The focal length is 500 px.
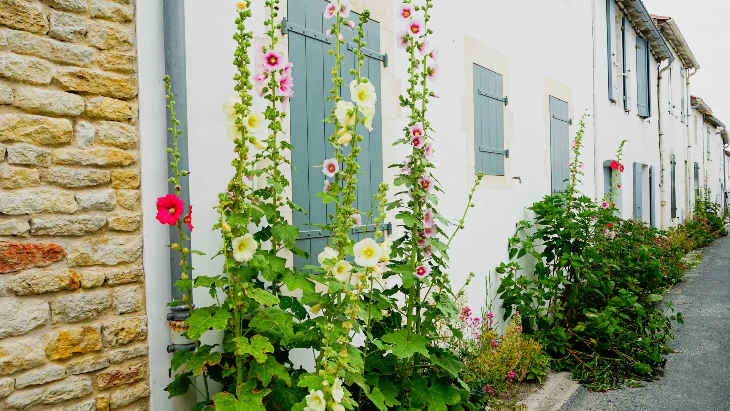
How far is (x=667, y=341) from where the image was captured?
5.59 meters

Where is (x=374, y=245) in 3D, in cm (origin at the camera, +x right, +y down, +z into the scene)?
(4, 17, 206)

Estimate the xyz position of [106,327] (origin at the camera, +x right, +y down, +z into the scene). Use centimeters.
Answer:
(-112, 53, 215)

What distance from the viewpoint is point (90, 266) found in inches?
83.5

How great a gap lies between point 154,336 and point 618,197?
349 inches

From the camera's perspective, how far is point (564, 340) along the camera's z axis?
199 inches

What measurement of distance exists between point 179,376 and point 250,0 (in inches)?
74.3

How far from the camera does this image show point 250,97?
203cm

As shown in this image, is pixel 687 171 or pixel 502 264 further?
pixel 687 171

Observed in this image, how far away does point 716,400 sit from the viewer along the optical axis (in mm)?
4125

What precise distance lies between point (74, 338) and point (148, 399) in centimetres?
45

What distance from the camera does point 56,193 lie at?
204 centimetres

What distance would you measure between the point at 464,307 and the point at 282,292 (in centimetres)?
197

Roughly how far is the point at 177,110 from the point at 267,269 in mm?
872

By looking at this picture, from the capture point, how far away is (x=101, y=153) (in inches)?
85.2

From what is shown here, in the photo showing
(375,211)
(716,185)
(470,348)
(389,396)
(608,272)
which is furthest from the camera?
(716,185)

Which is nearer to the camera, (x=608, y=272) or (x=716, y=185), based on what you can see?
(x=608, y=272)

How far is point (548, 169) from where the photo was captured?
6566 millimetres

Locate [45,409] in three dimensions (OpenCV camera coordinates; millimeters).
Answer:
(-1273, 814, 1985)

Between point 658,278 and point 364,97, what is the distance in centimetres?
544

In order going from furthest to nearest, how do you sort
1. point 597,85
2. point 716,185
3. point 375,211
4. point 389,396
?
point 716,185
point 597,85
point 375,211
point 389,396

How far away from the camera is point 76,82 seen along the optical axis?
2.12 metres
